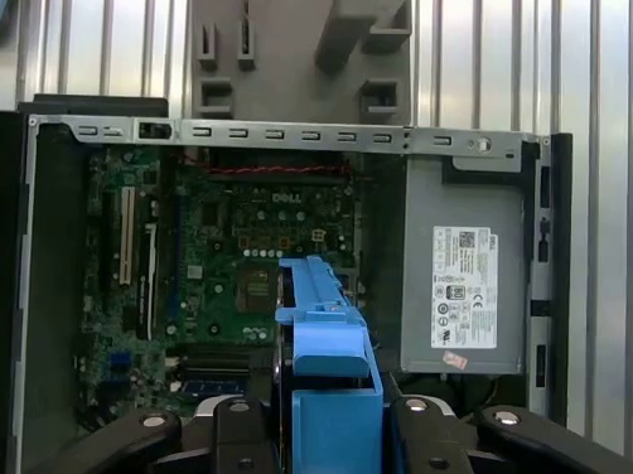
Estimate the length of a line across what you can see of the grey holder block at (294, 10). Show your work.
Actual size ≈ 20.8 cm
Opposite edges: (188, 10), (412, 10)
Size in pixels = 412 - 188 = 224 px
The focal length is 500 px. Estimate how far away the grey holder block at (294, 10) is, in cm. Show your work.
Distance from the camera = focal length * actual size / size in pixels = 500 * 20.8 / 224 = 46.4 cm
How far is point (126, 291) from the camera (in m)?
0.449
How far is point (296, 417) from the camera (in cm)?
11.8
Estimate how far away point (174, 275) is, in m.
0.450
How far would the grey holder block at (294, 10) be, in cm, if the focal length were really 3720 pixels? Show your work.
Distance from the camera = focal length * actual size / size in pixels = 3720 * 20.8 / 224 = 345.4 cm
